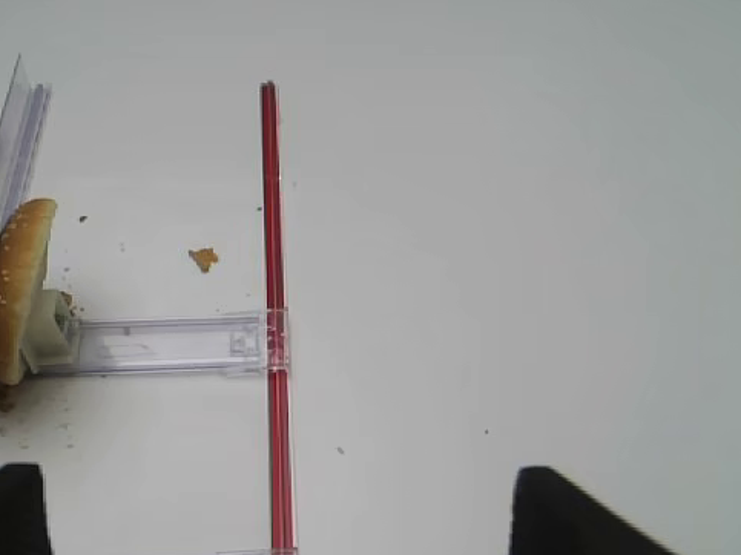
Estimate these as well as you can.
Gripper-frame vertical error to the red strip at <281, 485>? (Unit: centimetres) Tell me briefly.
Shift 13.5cm down.

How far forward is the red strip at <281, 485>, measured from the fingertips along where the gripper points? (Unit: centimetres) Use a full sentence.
Along where the gripper points, the separation between its tips and the red strip at <281, 485> is 20.7cm.

